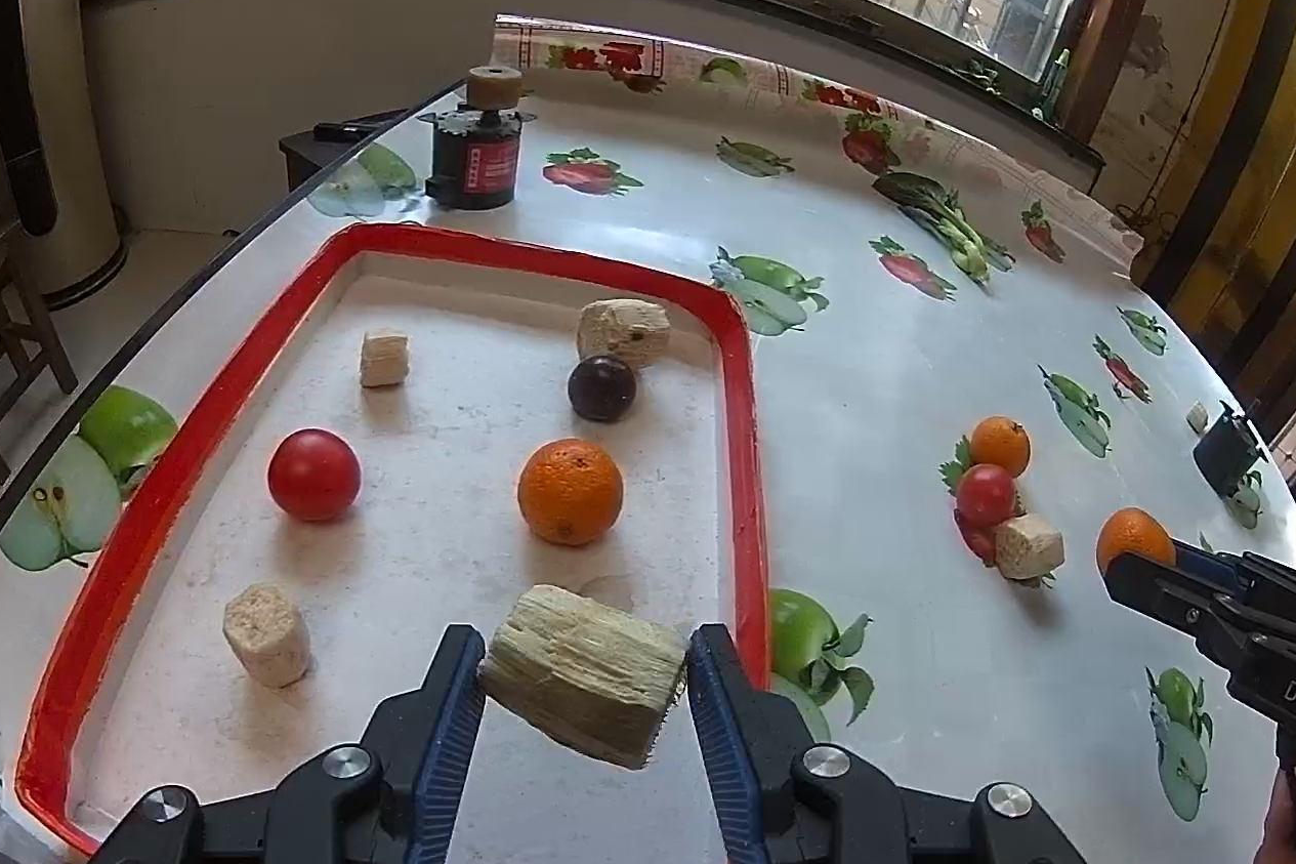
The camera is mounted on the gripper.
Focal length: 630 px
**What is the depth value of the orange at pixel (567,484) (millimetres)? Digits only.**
206

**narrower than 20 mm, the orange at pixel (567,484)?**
Nope.

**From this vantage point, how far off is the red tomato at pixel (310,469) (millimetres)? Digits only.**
197

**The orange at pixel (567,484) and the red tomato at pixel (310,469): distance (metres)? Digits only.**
0.086

